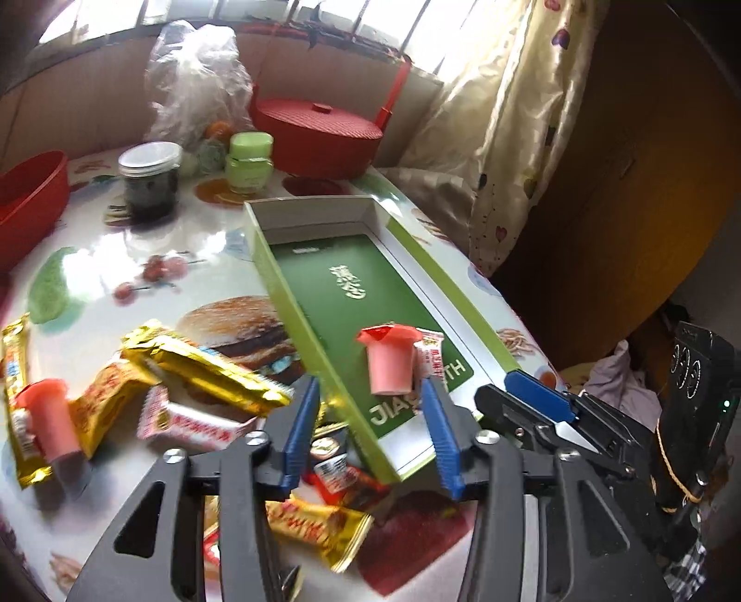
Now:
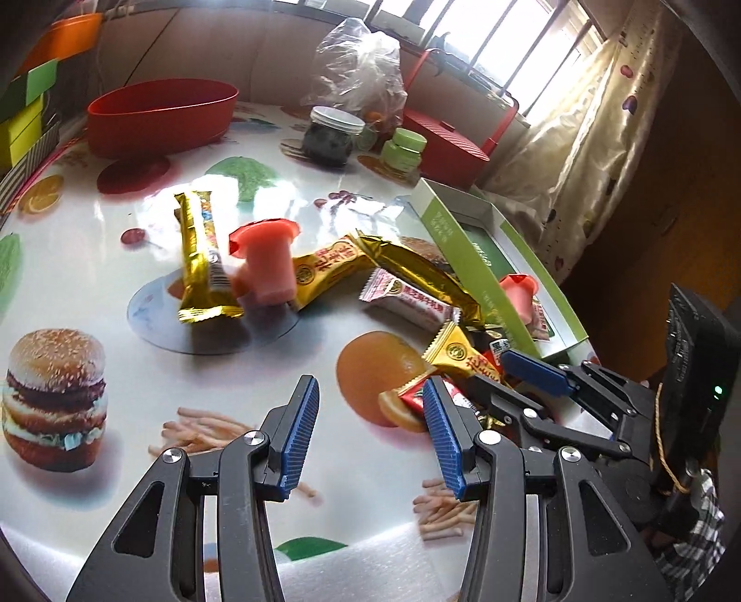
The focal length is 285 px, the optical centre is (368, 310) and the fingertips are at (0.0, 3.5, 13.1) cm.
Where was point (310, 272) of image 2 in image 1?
[86, 418]
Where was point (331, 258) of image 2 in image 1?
[97, 397]
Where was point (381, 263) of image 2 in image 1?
[162, 376]
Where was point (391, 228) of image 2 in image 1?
[208, 289]
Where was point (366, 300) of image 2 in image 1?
[141, 438]
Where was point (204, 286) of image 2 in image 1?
[21, 455]
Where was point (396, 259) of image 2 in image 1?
[178, 366]
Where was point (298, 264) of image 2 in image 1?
[76, 408]
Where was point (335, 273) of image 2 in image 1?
[107, 412]
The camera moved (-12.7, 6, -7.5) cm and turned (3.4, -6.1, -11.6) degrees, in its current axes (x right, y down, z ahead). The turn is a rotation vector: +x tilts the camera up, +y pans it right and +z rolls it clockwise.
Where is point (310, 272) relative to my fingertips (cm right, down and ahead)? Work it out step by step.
Match in image 1: (86, 418)
Lens distortion: too large to triangulate
Estimated depth ≈ 18.3 cm
Right of the camera = (x - centre x) · depth / focal length = (310 - 368) · 18.3 / 285 = -3.7 cm
Down from the camera = (y - centre y) · depth / focal length = (272 - 310) · 18.3 / 285 = -2.4 cm
Offset = (right, down, depth) - fingertips = (-3.7, -2.4, 18.3) - (0.0, 3.5, 13.1) = (-3.7, -5.9, 5.2) cm
Would the fingertips close on that exact spot? no
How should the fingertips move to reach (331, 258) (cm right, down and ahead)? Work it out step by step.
Match in image 1: (97, 397)
Lens distortion: too large to triangulate
Estimated depth ≈ 19.0 cm
Right of the camera = (x - centre x) · depth / focal length = (331 - 368) · 19.0 / 285 = -2.5 cm
Down from the camera = (y - centre y) · depth / focal length = (258 - 310) · 19.0 / 285 = -3.5 cm
Offset = (right, down, depth) - fingertips = (-2.5, -3.5, 19.0) - (0.0, 3.5, 13.1) = (-2.5, -7.0, 5.9) cm
Would the fingertips close on that exact spot? no
